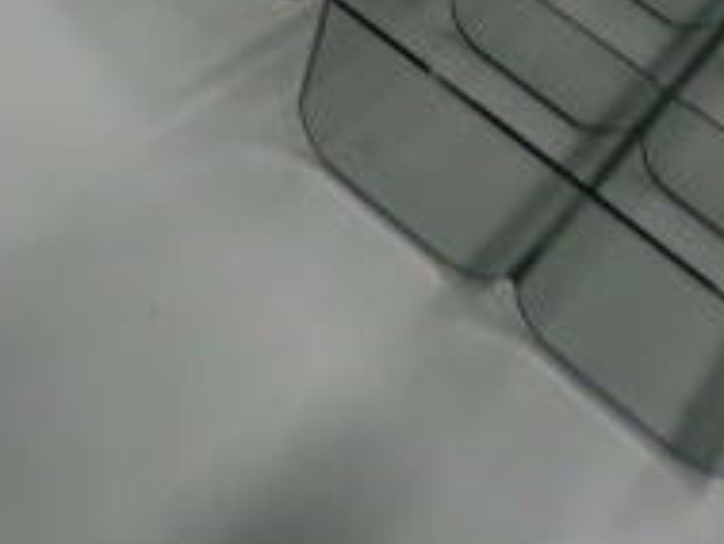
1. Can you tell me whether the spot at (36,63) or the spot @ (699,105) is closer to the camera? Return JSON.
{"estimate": "spot at (36,63)"}
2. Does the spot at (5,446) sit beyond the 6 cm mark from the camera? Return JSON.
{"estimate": true}
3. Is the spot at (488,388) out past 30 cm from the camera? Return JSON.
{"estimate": false}
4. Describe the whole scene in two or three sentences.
A see-through, greyish object with dark edges and rounded sections sits at the upper right, on a pale grey surface. The rest of the view is mostly empty surface with soft shadows and reflections. The picture is somewhat blurry and dim.
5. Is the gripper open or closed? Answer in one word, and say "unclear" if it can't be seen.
Unclear
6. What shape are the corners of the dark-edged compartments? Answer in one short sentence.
The corners are rounded.
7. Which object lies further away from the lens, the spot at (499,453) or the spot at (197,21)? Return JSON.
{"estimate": "spot at (197,21)"}
